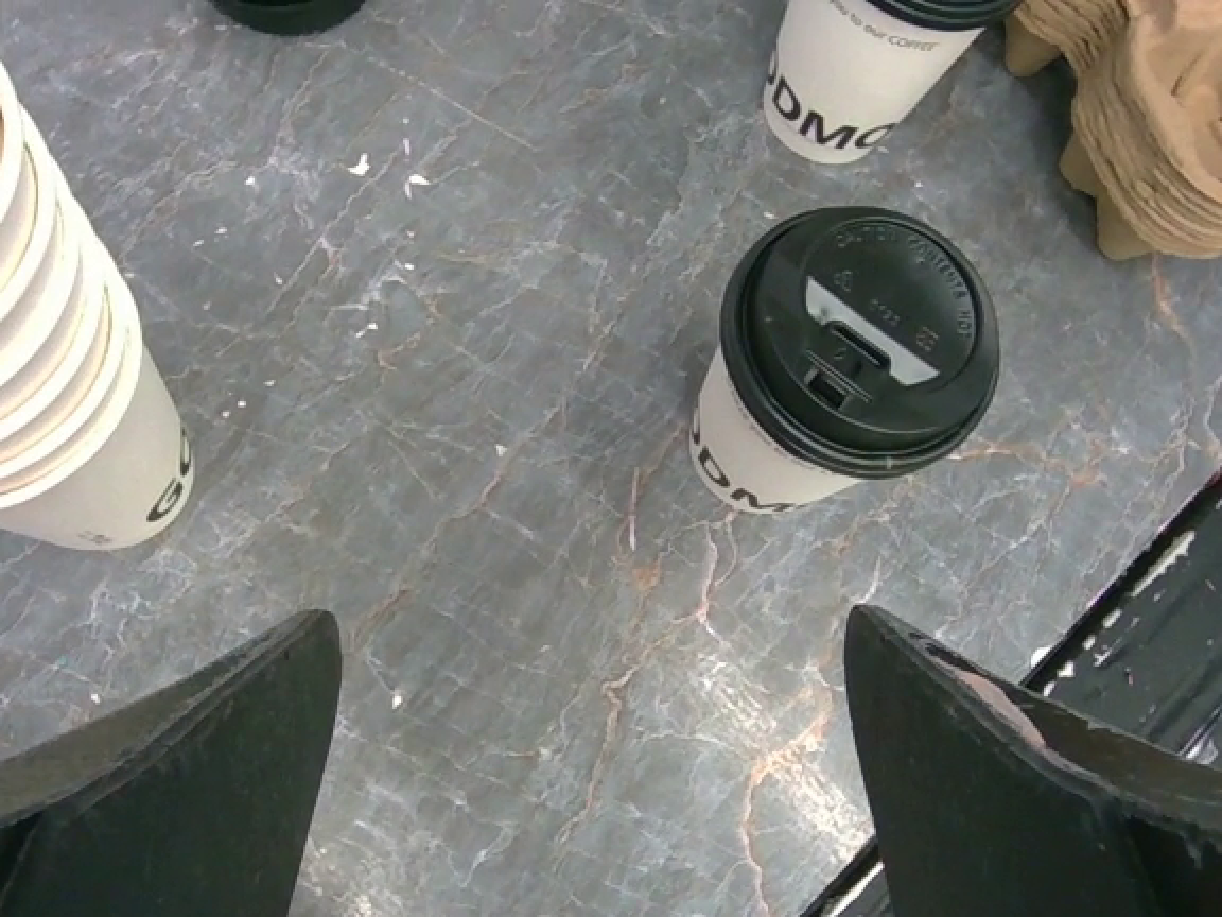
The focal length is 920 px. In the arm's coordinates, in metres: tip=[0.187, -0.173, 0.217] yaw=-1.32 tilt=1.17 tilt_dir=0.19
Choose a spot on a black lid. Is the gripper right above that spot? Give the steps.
Black lid: at (858, 302)
Going straight down, the gripper lands at: (520, 715)
Gap right in the image ~ 0.095 m
Gap up in the image ~ 0.115 m
Image right, in the arm's axes = (cos(yaw), sin(yaw)) = (cos(-1.32), sin(-1.32)) = (0.248, -0.969)
Image up, in the arm's axes = (-sin(yaw), cos(yaw)) = (0.969, 0.248)
Move = gap right * image right + gap up * image up = 0.095 * (0.248, -0.969) + 0.115 * (0.969, 0.248) = (0.135, -0.064) m
Target = tip + move = (0.187, -0.173) + (0.135, -0.064) = (0.322, -0.237) m
Length of the move = sqrt(0.135**2 + (-0.064)**2) = 0.149 m
Lined up (within 0.02 m)? 0.149 >= 0.02, so no
